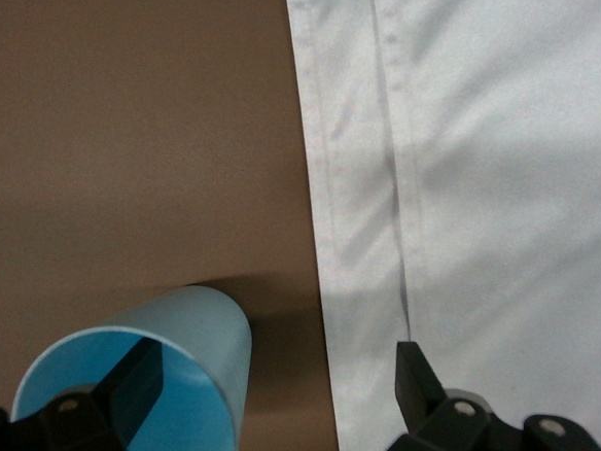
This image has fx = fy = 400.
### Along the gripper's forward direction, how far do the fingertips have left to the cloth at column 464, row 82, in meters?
Around 0.039 m to go.

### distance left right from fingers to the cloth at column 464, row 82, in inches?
Roughly 3.5 in right for the cloth at column 464, row 82.

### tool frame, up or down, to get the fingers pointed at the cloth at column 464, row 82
Shift up.

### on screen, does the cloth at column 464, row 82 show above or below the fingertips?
In the photo, the cloth at column 464, row 82 is above the fingertips.

